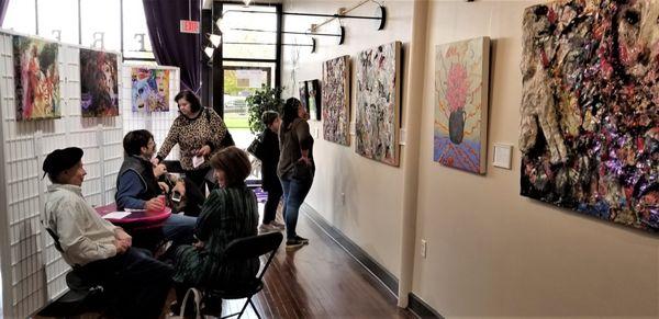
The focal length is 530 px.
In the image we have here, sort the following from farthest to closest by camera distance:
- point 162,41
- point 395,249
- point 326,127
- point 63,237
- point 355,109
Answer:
point 162,41 > point 326,127 > point 355,109 > point 395,249 > point 63,237

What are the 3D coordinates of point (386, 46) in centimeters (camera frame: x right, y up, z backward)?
(45, 91, -424)

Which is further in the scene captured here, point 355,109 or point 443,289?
point 355,109

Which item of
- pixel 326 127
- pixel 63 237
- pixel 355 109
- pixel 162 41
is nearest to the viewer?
pixel 63 237

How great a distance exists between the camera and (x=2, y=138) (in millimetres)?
3062

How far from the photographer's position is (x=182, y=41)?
27.7ft

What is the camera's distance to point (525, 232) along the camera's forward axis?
2.64m

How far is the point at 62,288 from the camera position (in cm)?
388

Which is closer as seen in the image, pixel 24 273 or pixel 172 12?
pixel 24 273

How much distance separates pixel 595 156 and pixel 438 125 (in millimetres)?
1351

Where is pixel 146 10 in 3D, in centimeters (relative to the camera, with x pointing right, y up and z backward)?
(-287, 235, -831)

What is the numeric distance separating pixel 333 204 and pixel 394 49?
2445 mm

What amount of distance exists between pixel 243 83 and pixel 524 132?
6.82 metres

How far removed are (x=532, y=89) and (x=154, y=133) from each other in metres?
4.90

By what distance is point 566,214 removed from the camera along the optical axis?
235cm

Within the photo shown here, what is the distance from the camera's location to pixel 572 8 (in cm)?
223

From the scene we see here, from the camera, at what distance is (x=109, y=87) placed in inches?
174

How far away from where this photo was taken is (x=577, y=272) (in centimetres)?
231

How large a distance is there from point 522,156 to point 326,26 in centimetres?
396

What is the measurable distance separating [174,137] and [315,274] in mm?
1770

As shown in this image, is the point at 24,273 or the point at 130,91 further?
the point at 130,91

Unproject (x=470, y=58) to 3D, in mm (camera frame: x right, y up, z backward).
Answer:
(801, 574, -3004)

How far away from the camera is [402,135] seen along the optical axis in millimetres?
4102
